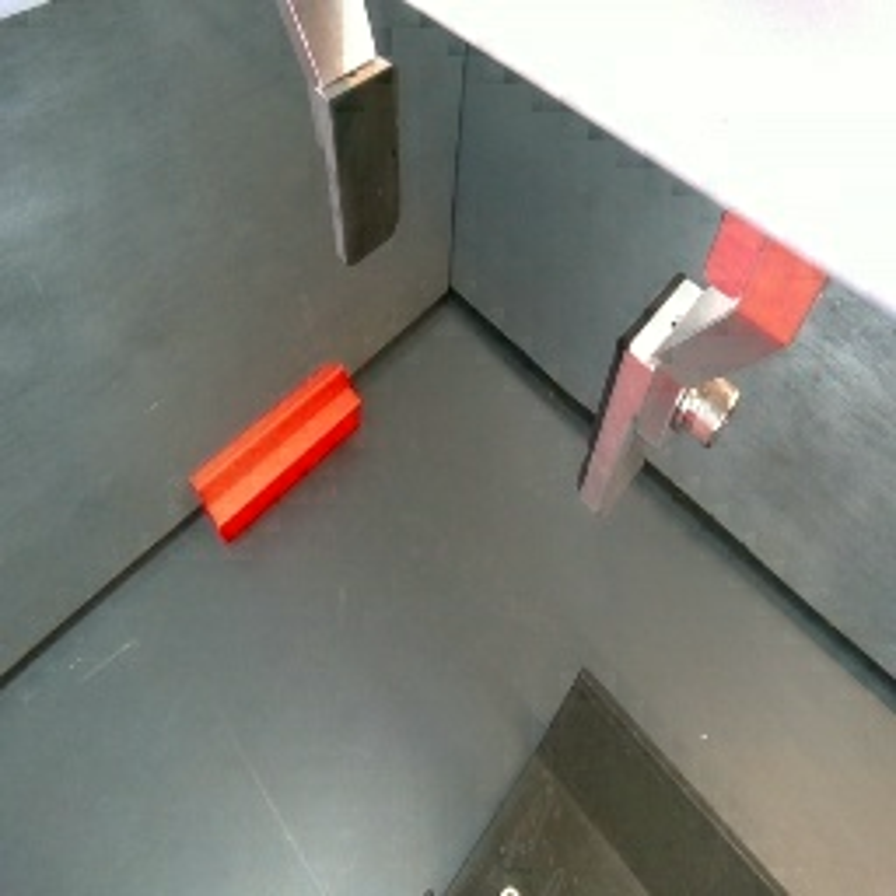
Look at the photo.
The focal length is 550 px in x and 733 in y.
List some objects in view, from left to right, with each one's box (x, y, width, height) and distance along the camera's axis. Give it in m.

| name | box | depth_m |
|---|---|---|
| red plastic block | [189, 364, 171, 178] | 0.317 |
| red plastic block | [707, 214, 119, 132] | 0.086 |

